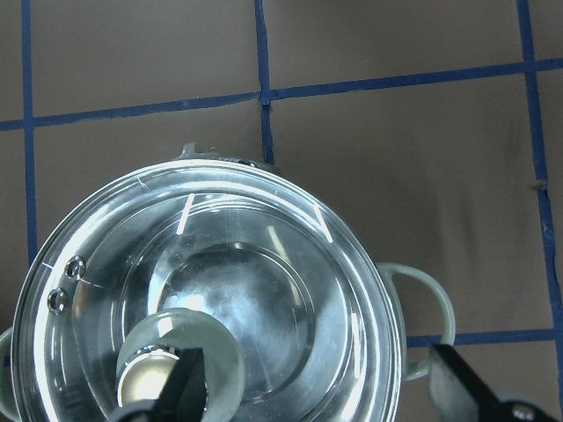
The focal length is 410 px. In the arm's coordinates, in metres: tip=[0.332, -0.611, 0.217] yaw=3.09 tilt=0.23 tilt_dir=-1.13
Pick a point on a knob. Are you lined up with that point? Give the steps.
Knob: pixel (149, 379)
Spot straight below the gripper: (323, 308)
Offset right in the picture ≈ -0.078 m
Offset up in the picture ≈ -0.015 m
Picture right, in the arm's axes = (cos(yaw), sin(yaw)) = (cos(3.09), sin(3.09)) = (-0.999, 0.052)
Picture up, in the arm's axes = (-sin(yaw), cos(yaw)) = (-0.052, -0.999)
Move = offset right * picture right + offset up * picture up = -0.078 * (-0.999, 0.052) + (-0.015) * (-0.052, -0.999) = (0.079, 0.011) m
Target = tip + move = (0.332, -0.611) + (0.079, 0.011) = (0.411, -0.600) m
Length of the move = sqrt(0.079^2 + 0.011^2) = 0.080 m
Lined up (within 0.02 m)? 0.080 >= 0.02, so no
